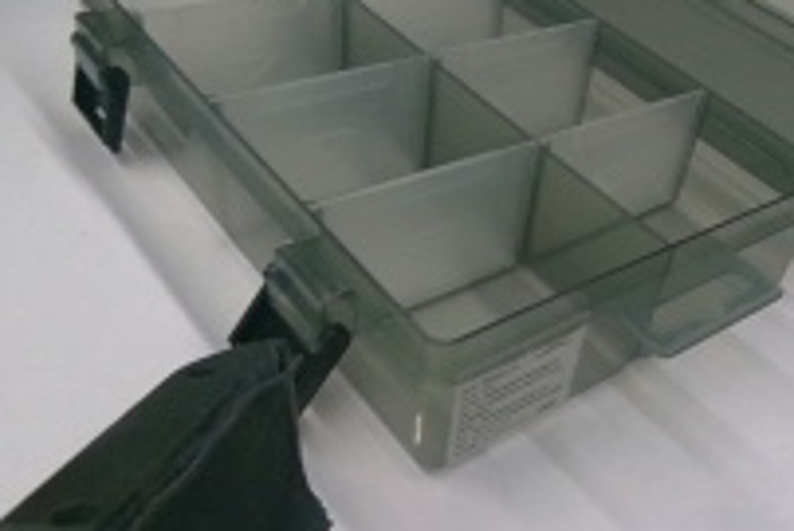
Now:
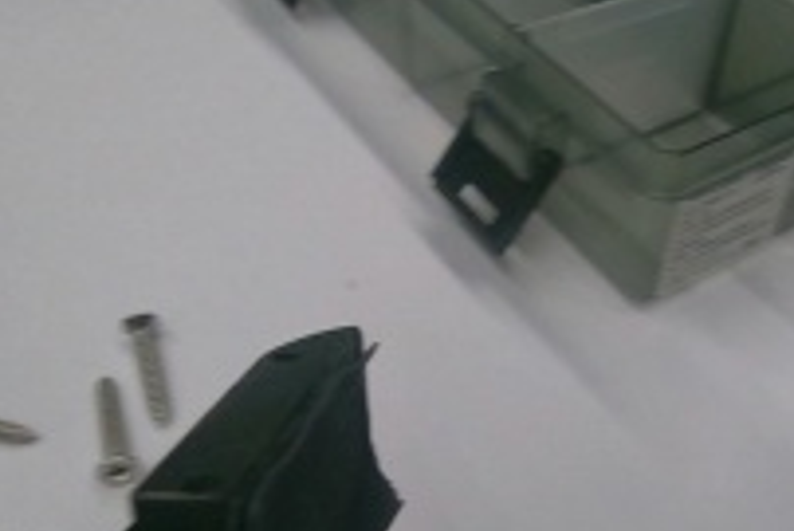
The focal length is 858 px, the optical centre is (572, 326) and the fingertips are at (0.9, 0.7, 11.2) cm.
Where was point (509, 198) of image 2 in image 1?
[302, 368]
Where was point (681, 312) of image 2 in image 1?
[473, 477]
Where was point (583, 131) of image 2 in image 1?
[368, 311]
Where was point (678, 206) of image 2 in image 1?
[455, 387]
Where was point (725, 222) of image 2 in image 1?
[510, 393]
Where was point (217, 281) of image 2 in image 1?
out of view
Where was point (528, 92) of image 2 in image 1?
[319, 268]
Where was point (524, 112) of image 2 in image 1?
[314, 288]
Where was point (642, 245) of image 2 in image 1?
[439, 410]
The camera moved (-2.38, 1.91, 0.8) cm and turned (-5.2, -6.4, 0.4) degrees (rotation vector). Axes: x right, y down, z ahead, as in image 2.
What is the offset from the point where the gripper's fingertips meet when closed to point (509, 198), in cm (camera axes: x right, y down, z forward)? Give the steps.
Same point in image 1: (302, 368)
Lens distortion: small
Corrected for the turn = (302, 368) rotated by (5.2, 6.4, -0.4) degrees = (404, 291)
Shift in x = 404 - 509 = -105 px
Pixels from centre = 404 - 572 = -168 px
Depth = (focal length · move right - pixels from centre · move ahead) / shift = (858 · (-2.38) - (-168) · 0.8) / (-105) = (-2042.04 - (-134.4)) / (-105) = -1907.64 / (-105) = 18.2 cm
Right of the camera = (x - centre x) · depth / focal length = (509 - 572) · 18.2 / 858 = -1.3 cm
Down from the camera = (y - centre y) · depth / focal length = (198 - 326) · 18.2 / 858 = -2.7 cm
From the fingertips = (right, down, depth) - fingertips = (-1.3, -2.7, 18.2) - (0.9, 0.7, 11.2) = (-2.2, -3.4, 7.0) cm
Would the fingertips close on that exact spot? no
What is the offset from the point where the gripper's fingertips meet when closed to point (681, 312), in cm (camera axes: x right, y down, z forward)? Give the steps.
Same point in image 1: (473, 477)
Lens distortion: small
Corrected for the turn = (473, 477) rotated by (5.2, 6.4, -0.4) degrees = (571, 397)
Shift in x = 571 - 681 = -110 px
Pixels from centre = 571 - 572 = -1 px
Depth = (focal length · move right - pixels from centre · move ahead) / shift = (858 · (-2.38) - (-1) · 0.8) / (-110) = (-2042.04 - (-0.8)) / (-110) = -2041.24 / (-110) = 18.6 cm
Right of the camera = (x - centre x) · depth / focal length = (681 - 572) · 18.6 / 858 = 2.4 cm
Down from the camera = (y - centre y) · depth / focal length = (312 - 326) · 18.6 / 858 = -0.3 cm
From the fingertips = (right, down, depth) - fingertips = (2.4, -0.3, 18.6) - (0.9, 0.7, 11.2) = (1.5, -1.0, 7.4) cm
Would the fingertips close on that exact spot? no
